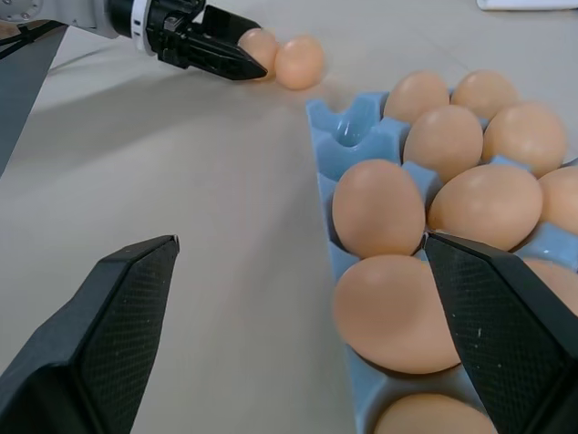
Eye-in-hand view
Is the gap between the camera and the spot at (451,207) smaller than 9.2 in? yes
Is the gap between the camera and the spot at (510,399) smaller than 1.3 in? no
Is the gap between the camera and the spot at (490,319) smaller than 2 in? no
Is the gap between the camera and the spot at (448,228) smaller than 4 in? no
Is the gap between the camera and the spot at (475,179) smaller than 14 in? yes
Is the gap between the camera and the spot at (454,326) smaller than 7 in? yes
